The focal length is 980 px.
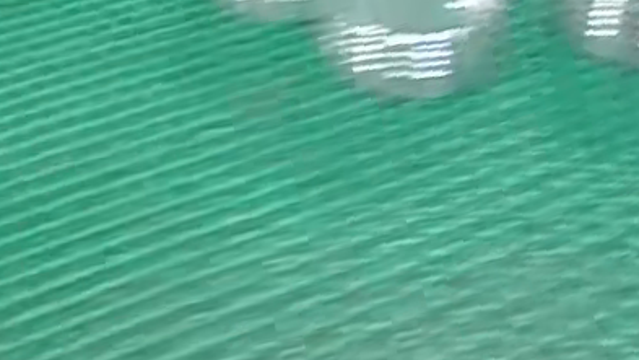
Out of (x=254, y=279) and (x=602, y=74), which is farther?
(x=602, y=74)

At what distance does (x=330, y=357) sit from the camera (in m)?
0.364

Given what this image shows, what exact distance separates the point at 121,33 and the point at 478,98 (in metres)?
0.185

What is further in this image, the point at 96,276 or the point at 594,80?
the point at 594,80

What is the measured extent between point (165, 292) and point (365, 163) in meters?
0.105

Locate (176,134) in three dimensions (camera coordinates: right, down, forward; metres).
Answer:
(-0.065, -0.021, 0.445)

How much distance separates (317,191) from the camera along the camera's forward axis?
0.421 meters

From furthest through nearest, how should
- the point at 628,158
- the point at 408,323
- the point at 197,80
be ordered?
the point at 197,80 > the point at 628,158 > the point at 408,323

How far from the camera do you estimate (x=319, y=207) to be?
41.5cm

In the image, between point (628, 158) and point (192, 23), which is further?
point (192, 23)

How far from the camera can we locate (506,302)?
0.375 m

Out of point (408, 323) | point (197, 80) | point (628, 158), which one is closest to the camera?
point (408, 323)

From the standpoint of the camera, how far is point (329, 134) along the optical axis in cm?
44.4

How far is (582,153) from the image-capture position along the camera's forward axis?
42.4cm

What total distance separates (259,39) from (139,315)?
0.166 metres

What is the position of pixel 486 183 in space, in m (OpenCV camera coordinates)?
(0.071, 0.001, 0.416)

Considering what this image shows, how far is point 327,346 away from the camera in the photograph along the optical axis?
367 millimetres

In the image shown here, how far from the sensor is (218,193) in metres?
0.422

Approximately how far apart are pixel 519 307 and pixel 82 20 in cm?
27.1

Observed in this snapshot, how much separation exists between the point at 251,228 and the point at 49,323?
8.8cm

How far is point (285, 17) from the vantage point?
1.616 ft

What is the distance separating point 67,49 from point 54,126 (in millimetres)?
55

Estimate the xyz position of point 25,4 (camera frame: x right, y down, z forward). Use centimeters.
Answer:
(-15.8, -9.4, 51.8)
